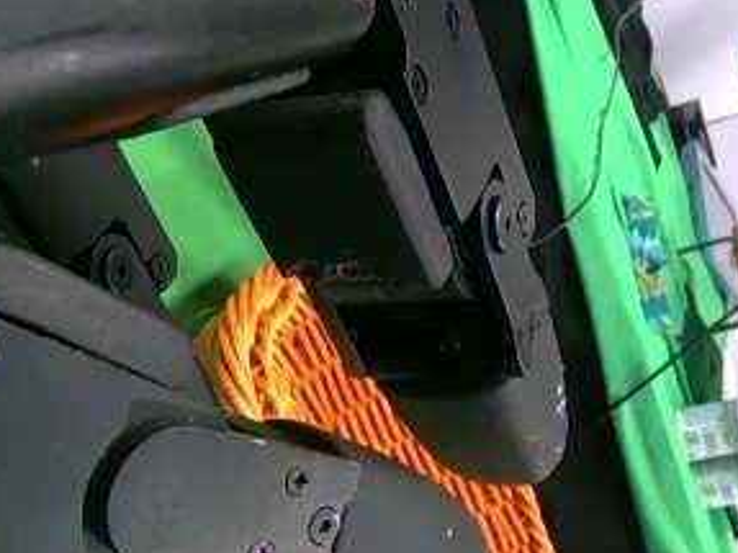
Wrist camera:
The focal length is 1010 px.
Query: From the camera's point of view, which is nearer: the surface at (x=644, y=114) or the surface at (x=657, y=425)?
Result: The surface at (x=657, y=425) sits closer.
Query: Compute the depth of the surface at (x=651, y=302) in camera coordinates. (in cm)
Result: 93.3cm.
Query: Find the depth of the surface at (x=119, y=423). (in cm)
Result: Close to 9.9cm.
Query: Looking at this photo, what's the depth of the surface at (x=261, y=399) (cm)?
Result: Close to 28.5cm.
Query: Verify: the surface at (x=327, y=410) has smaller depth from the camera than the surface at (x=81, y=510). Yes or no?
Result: no
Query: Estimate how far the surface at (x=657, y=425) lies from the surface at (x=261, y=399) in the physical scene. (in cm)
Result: Estimated: 69.1cm.
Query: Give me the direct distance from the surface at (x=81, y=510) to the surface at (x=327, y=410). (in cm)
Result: They're about 34.3cm apart.
